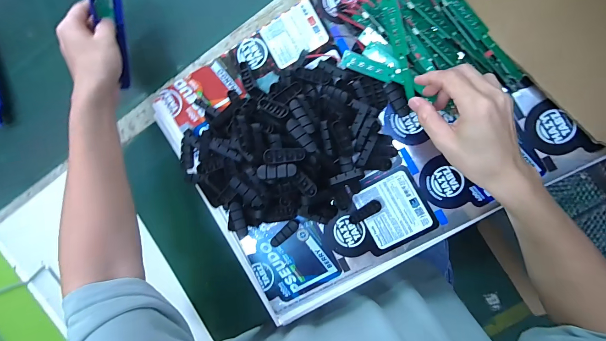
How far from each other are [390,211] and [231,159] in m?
0.225

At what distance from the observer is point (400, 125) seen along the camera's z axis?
0.399 metres

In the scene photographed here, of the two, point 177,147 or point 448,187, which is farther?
point 177,147

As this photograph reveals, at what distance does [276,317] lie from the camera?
0.422 meters

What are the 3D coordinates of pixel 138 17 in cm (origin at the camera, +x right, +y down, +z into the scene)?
(-26.9, -25.1, 47.9)

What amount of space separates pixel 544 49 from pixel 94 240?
2.146 ft

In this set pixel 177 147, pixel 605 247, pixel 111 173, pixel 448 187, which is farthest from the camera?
pixel 605 247

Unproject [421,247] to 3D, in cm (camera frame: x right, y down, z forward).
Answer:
(15.9, 10.3, 39.2)

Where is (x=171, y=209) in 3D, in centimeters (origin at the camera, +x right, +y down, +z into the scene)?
(-21.1, 6.3, 47.0)

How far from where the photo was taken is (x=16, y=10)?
0.500 meters

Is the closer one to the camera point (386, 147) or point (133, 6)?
point (386, 147)

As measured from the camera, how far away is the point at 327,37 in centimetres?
41.2

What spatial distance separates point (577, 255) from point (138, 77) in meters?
0.628

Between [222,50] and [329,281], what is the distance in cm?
37.8

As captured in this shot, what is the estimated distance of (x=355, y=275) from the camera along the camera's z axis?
408 mm

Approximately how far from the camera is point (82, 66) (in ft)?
1.126

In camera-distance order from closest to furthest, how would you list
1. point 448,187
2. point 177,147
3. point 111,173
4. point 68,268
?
point 68,268 < point 111,173 < point 448,187 < point 177,147

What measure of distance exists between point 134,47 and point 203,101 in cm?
17.6

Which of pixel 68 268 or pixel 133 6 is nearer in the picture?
pixel 68 268

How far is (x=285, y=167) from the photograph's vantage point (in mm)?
346

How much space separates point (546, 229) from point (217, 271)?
1.460 ft

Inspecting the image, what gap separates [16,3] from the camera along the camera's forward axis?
1.639ft

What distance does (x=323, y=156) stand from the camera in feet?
1.224
